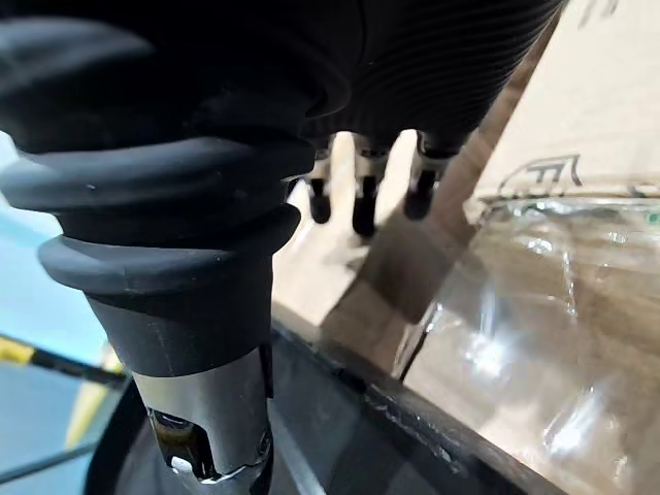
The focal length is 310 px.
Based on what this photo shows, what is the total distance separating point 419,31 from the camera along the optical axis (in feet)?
0.275

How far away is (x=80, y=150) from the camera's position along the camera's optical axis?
0.061 meters

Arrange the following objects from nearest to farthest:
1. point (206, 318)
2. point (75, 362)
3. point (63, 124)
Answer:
point (63, 124) < point (206, 318) < point (75, 362)

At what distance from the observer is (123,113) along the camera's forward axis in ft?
0.182

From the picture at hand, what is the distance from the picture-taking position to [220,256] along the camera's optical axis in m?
0.067

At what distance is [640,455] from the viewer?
0.128 meters

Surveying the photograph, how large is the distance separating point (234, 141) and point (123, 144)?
21 mm

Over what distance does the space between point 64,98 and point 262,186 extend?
0.121 feet

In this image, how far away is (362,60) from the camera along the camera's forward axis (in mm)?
88

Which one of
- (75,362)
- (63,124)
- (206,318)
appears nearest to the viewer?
(63,124)

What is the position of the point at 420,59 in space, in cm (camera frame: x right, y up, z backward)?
(2.7, 5.7, -8.9)

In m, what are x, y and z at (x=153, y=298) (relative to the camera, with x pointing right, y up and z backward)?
(-0.040, -0.009, -0.073)

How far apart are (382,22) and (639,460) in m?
0.194

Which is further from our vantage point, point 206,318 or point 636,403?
point 636,403

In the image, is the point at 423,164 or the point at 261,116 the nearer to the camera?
the point at 261,116

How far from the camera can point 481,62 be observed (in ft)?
0.299

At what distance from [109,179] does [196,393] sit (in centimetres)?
6.3

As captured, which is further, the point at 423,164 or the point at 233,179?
the point at 423,164

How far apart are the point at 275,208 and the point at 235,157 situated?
0.056 ft

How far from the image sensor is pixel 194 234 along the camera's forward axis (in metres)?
0.064

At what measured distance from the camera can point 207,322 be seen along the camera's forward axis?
3.20 inches

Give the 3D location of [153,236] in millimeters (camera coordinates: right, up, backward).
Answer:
(-34, 5, -62)

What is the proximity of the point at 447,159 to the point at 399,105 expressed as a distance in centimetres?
4.4
